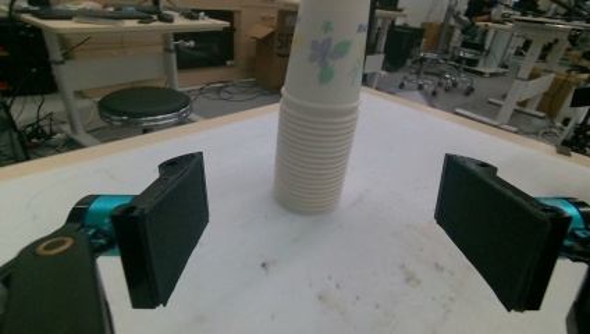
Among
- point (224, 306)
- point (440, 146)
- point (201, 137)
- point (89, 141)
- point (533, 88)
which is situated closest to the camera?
point (224, 306)

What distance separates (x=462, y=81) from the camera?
137.54 inches

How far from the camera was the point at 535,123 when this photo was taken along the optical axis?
260.2 cm

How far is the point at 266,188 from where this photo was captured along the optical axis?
0.33m

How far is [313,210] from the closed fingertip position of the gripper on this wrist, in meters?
0.18

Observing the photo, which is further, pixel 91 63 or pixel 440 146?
pixel 91 63

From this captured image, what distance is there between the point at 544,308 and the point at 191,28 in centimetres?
154.7

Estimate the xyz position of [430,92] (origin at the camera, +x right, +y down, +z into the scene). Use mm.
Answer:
(1434, -784, 3184)

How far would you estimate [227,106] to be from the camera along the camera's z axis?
2299 millimetres

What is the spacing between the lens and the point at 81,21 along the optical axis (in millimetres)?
1125

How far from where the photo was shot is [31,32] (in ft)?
6.00

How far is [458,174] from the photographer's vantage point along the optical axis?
0.10 m

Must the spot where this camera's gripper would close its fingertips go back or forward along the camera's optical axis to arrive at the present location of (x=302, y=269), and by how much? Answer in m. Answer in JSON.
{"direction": "forward", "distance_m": 0.125}

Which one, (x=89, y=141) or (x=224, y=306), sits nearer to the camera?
(x=224, y=306)

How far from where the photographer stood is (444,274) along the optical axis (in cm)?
24.7

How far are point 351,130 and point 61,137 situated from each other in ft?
6.03

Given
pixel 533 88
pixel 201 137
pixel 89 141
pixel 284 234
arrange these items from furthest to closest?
1. pixel 533 88
2. pixel 89 141
3. pixel 201 137
4. pixel 284 234

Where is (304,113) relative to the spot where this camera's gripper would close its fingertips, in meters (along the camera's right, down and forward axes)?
(-0.002, -0.051, 0.136)

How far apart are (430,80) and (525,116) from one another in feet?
3.51

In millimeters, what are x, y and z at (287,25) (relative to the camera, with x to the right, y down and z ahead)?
(-64, -1144, 2446)

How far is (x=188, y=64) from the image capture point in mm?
2549

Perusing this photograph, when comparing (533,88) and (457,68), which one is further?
(457,68)

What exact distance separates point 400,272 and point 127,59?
186.4 cm

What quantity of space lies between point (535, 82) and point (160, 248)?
3.06 m

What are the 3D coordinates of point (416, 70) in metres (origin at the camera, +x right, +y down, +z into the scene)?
(1.551, -1.229, 3.837)

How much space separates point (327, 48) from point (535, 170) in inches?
15.40

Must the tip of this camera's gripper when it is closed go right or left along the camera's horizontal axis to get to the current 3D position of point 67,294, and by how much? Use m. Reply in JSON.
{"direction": "left", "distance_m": 0.046}
